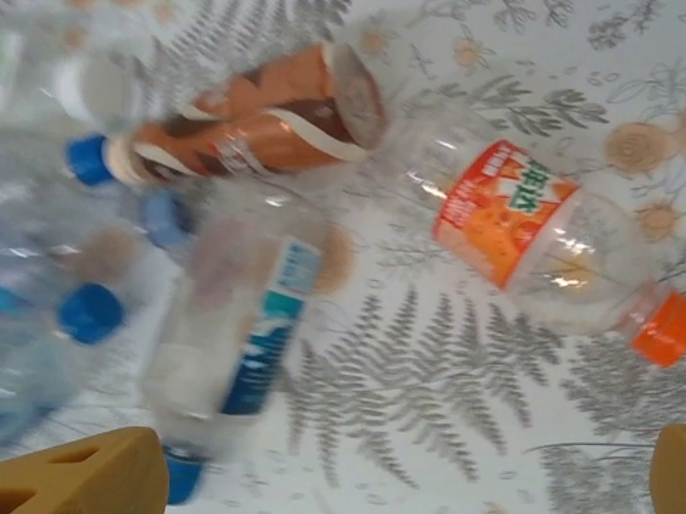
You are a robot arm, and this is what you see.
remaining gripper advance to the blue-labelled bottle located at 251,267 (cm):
17
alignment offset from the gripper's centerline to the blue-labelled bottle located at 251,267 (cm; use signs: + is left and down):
(7, 6)
